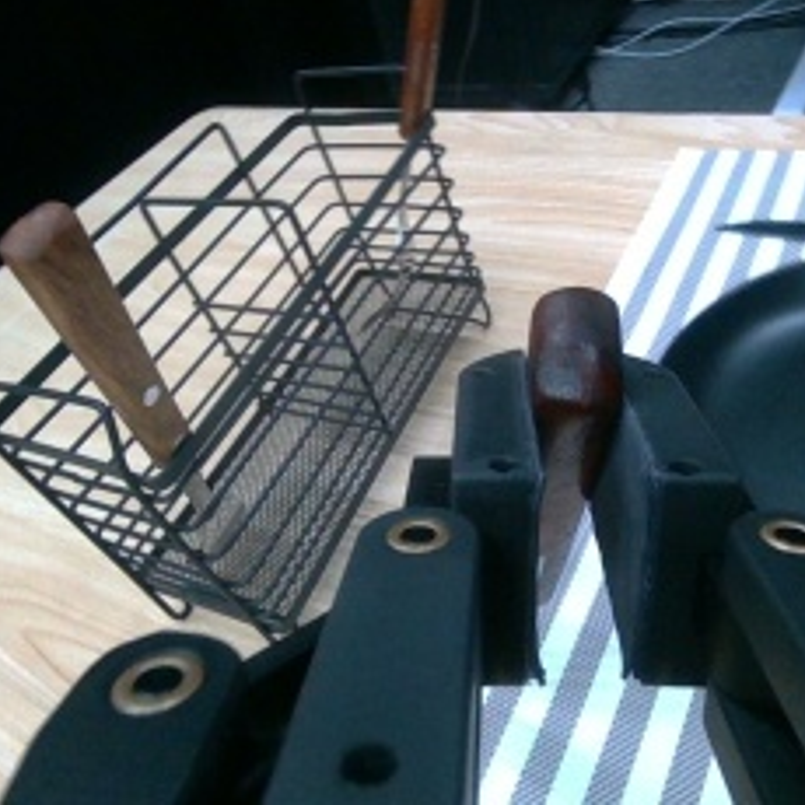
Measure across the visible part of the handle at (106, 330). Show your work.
True span ≈ 1.5 cm
Edges: (74, 355), (127, 315)
Apparent span = √((127 − 74)² + (355 − 315)²) = 66 px
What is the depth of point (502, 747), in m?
0.266
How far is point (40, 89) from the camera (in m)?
0.998
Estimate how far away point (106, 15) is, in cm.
106.9
